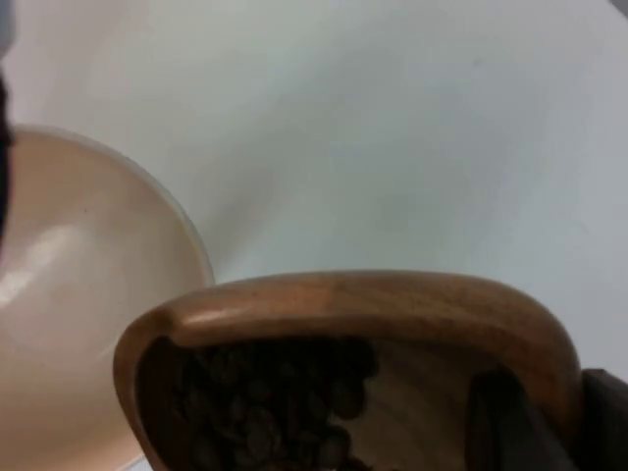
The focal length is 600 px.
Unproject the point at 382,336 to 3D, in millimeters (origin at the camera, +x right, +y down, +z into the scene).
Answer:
(12, 14, 101)

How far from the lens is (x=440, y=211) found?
1.395 feet

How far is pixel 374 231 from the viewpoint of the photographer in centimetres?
41.7

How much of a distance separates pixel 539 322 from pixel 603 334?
382mm

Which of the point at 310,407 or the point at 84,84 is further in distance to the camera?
the point at 84,84

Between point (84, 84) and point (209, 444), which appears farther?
point (84, 84)

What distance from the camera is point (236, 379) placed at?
11.8 cm

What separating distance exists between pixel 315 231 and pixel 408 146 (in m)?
0.09

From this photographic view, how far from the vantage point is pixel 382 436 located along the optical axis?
0.12 m

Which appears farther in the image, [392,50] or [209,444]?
[392,50]

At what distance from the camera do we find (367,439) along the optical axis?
126mm

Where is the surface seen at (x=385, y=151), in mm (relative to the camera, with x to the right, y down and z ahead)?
(51, -72, 422)

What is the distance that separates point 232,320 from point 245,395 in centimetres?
2.4

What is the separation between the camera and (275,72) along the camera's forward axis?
16.31 inches

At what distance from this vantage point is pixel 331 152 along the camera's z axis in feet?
1.36

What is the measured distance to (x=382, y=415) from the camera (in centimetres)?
12.4

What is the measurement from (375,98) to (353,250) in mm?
110

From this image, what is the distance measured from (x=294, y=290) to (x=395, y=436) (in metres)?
0.04

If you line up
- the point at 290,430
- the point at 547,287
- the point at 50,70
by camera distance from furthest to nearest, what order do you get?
the point at 547,287
the point at 50,70
the point at 290,430

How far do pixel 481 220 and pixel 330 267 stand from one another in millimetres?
116

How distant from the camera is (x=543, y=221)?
437 mm

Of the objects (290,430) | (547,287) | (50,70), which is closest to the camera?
(290,430)

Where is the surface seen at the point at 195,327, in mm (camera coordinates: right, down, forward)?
(-20, 13, 103)
